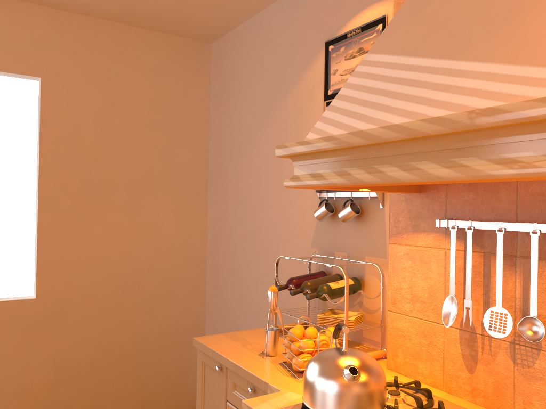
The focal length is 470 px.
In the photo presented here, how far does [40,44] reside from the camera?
9.53 feet

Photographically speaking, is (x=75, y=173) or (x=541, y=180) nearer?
(x=541, y=180)

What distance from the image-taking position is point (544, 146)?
823mm

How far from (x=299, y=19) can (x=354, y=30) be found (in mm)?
485

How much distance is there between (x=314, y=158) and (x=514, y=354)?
0.82 metres

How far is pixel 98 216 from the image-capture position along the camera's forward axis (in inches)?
122

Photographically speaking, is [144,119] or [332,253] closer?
[332,253]

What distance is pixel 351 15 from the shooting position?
2.23m

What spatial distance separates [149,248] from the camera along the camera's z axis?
3284 mm

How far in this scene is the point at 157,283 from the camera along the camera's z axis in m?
3.31

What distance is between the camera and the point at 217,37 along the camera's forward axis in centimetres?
340

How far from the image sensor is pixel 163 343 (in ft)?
11.0

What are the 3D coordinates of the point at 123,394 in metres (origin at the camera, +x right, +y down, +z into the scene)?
(-1.01, 1.28, 3.19)

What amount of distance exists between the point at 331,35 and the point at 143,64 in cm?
149

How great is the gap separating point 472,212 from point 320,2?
146 centimetres

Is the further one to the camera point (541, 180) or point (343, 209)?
point (343, 209)

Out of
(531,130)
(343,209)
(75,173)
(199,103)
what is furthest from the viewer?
(199,103)

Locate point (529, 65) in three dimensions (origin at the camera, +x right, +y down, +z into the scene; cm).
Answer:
(49, -27, 91)

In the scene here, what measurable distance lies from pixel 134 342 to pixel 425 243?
2.31 metres

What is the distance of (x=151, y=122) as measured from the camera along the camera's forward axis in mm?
3287

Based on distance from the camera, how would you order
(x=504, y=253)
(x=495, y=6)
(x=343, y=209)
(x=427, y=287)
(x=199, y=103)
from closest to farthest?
(x=495, y=6), (x=504, y=253), (x=427, y=287), (x=343, y=209), (x=199, y=103)

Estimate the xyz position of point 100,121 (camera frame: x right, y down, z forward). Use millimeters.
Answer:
(-1132, -548, 3103)

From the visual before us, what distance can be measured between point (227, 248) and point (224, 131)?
82 cm
